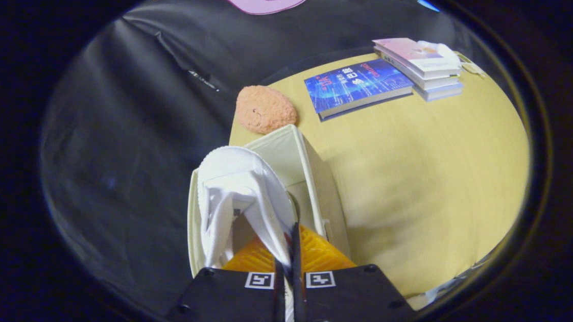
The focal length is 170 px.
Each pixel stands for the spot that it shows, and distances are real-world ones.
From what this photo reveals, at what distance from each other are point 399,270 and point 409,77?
1.593 ft

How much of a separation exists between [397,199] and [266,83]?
0.70 m

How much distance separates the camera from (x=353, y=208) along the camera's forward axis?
10.64 inches

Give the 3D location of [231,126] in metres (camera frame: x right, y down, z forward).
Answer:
(-0.253, -0.183, 0.723)

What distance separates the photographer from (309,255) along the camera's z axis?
92 millimetres

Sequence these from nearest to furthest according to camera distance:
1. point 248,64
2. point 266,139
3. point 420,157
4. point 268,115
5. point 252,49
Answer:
point 266,139 < point 420,157 < point 268,115 < point 252,49 < point 248,64

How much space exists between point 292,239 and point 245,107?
1.225 feet

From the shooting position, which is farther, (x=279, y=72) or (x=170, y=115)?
(x=279, y=72)

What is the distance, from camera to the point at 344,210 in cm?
27.5

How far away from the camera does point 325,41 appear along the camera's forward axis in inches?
19.37

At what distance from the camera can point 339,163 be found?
0.32 metres

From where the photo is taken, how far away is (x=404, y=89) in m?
0.28

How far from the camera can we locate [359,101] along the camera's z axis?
0.33 meters

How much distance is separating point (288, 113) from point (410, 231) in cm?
37.8

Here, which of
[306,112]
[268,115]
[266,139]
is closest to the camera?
[266,139]

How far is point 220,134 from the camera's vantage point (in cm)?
68.4

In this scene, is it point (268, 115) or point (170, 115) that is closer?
point (268, 115)

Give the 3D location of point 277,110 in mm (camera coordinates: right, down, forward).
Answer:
(-21, -132, 370)

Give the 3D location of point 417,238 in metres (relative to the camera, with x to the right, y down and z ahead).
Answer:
(0.220, 0.147, 0.187)

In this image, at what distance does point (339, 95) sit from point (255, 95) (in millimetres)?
206

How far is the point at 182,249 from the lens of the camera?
35.7cm

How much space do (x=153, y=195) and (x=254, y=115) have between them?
0.37m

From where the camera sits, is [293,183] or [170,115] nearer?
[293,183]
